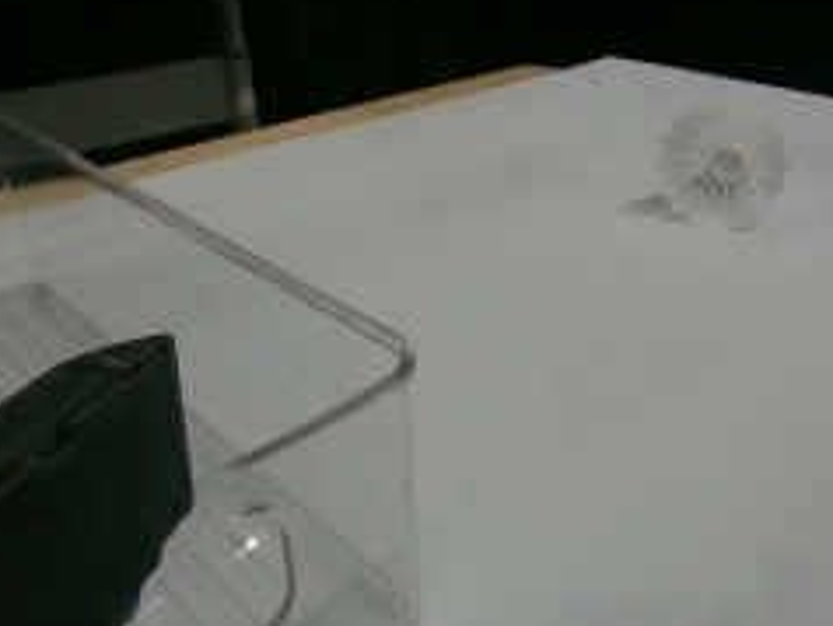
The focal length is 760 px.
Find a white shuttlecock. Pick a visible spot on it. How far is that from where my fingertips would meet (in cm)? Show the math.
Where the fingertips would meet: at (555, 390), depth ≈ 11.4 cm
White shuttlecock: at (722, 162), depth ≈ 39.2 cm
Forward = object depth - fingertip depth = 39.2 - 11.4 = 27.8 cm
Right of the fingertips ≈ 11.0 cm
Down from the fingertips ≈ -9.9 cm
Straight-line distance = √(forward² + right² + down²) = √(27.8² + 11.0² + (-9.9)²) = 31.5 cm
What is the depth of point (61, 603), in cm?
6.4
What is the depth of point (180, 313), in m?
0.21
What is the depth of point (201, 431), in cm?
24.0
